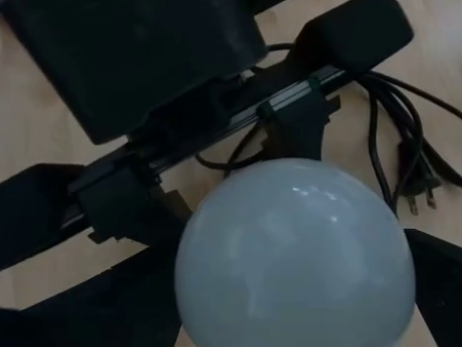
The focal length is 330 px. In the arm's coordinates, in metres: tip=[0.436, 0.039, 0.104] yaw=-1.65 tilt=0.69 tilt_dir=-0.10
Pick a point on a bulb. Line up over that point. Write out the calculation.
Bulb: pixel (295, 271)
Going straight down, the gripper lands at: (299, 238)
Error right in the image ≈ -0.004 m
Error up in the image ≈ -0.012 m
Image right, in the arm's axes = (cos(yaw), sin(yaw)) = (cos(-1.65), sin(-1.65)) = (-0.079, -0.997)
Image up, in the arm's axes = (-sin(yaw), cos(yaw)) = (0.997, -0.079)
Move = error right × image right + error up × image up = -0.004 × (-0.079, -0.997) + (-0.012) × (0.997, -0.079) = (-0.012, 0.005) m
New position = tip + move = (0.436, 0.039) + (-0.012, 0.005) = (0.424, 0.044) m
Length of the move = √((-0.012)² + 0.005²) = 0.013 m
Lined up before the move (within 0.02 m)? 0.013 < 0.02, so yes
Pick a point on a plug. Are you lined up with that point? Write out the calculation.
Plug: pixel (422, 183)
Going straight down, the gripper lands at: (299, 238)
Error right in the image ≈ 0.099 m
Error up in the image ≈ 0.056 m
Image right, in the arm's axes = (cos(yaw), sin(yaw)) = (cos(-1.65), sin(-1.65)) = (-0.079, -0.997)
Image up, in the arm's axes = (-sin(yaw), cos(yaw)) = (0.997, -0.079)
Move = error right × image right + error up × image up = 0.099 × (-0.079, -0.997) + 0.056 × (0.997, -0.079) = (0.048, -0.103) m
New position = tip + move = (0.436, 0.039) + (0.048, -0.103) = (0.484, -0.064) m
Length of the move = √(0.048² + (-0.103)²) = 0.114 m
Lined up (within 0.02 m)? 0.114 ≥ 0.02, so no
